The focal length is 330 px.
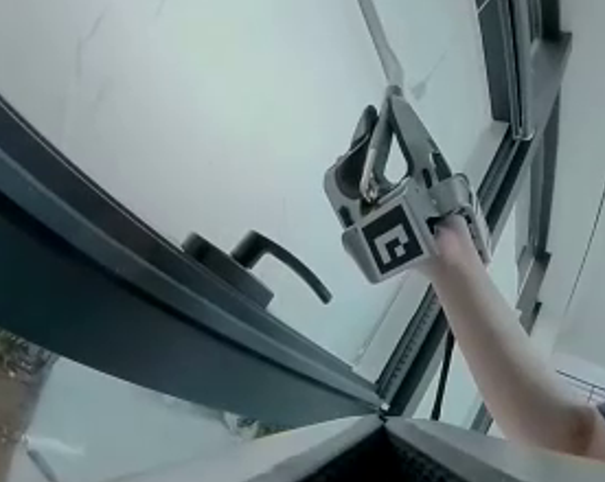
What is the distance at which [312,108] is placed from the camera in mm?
380

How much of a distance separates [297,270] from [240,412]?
6.46 inches

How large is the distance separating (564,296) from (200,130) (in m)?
3.168

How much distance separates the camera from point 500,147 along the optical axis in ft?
2.378

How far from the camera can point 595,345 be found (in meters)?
2.707

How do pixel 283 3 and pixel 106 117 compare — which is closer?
pixel 106 117

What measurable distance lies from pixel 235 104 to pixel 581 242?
95.56 inches

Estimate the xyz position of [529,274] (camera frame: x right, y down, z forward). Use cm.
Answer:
(170.6, 25.1, 212.0)

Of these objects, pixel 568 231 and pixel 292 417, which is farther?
pixel 568 231

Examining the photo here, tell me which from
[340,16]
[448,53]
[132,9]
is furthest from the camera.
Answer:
[448,53]

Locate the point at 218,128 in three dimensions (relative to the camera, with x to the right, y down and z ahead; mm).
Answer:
(-81, -105, 309)

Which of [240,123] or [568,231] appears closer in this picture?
[240,123]

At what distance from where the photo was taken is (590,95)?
1065mm

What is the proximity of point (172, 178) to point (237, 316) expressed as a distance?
136 millimetres

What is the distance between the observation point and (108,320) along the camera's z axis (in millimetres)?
220

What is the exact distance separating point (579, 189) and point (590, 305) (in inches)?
60.55

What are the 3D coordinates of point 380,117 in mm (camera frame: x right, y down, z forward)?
(77, -130, 326)

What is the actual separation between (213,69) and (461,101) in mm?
571

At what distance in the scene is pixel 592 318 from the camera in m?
2.356

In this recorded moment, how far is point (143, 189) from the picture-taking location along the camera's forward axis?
276 mm

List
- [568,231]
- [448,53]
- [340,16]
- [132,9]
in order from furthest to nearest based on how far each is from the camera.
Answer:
[568,231], [448,53], [340,16], [132,9]

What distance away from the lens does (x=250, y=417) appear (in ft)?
1.120

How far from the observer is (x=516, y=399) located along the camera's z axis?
23.0cm
